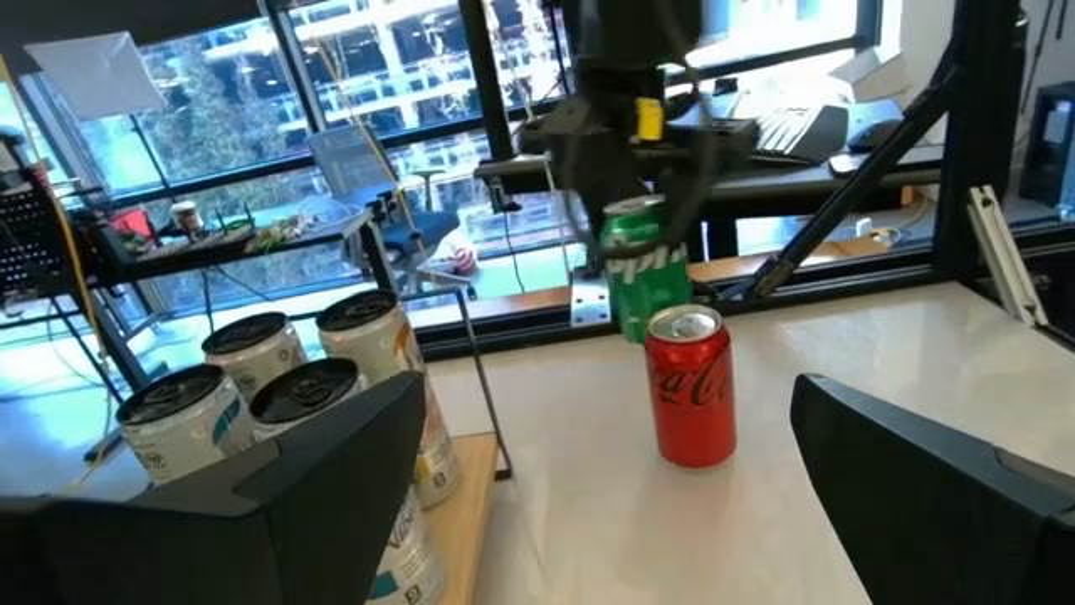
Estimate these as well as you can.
What gripper opening do I need for the red can @ x=689, y=338, in cm? Round it.
Answer: 6
Estimate the real-world distance between the green can @ x=647, y=278 and the red can @ x=689, y=338. Report lengths in cm. Round it.
Answer: 7
How long is the red can @ x=689, y=338, as best you can tell, in cm? Round it.
Answer: 13
